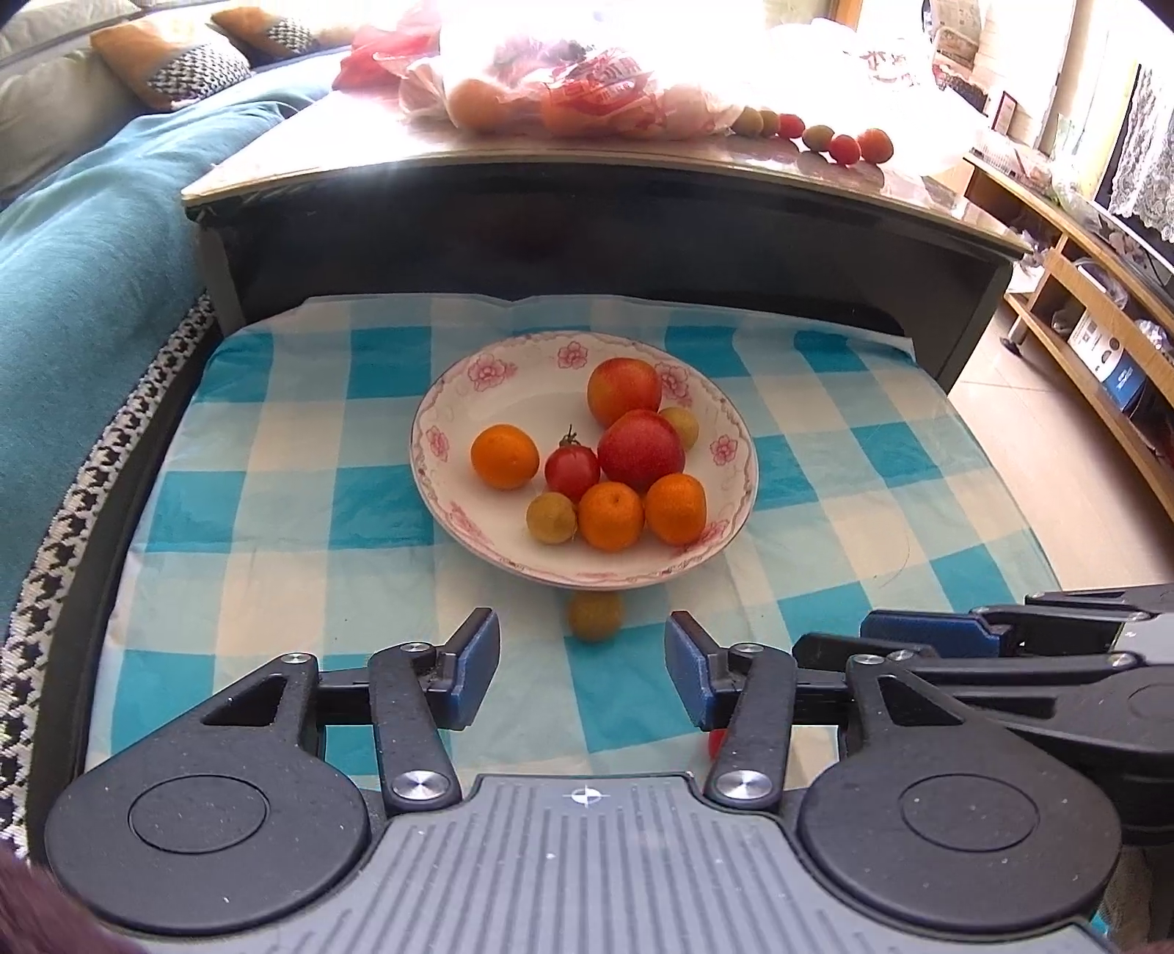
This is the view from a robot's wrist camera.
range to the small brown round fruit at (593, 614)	24.1 cm.
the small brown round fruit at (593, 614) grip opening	2.5 cm.
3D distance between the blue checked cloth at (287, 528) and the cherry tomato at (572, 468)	15.7 cm.
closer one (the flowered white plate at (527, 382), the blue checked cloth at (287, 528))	The blue checked cloth.
